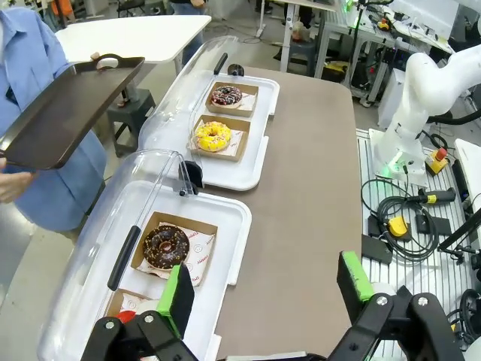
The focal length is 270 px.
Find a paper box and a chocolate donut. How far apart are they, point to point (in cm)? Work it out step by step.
Paper box: at (199, 256), depth ≈ 52.2 cm
Chocolate donut: at (166, 244), depth ≈ 51.3 cm
Difference in the image plane ≈ 6.8 cm
Depth difference = 52.2 - 51.3 = 0.9 cm
Straight-line distance = sqrt(difference in the image plane^2 + depth difference^2) = sqrt(6.8^2 + 0.9^2) = 6.9 cm
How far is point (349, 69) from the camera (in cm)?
211.5
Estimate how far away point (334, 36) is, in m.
2.75
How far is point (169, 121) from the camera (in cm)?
51.1
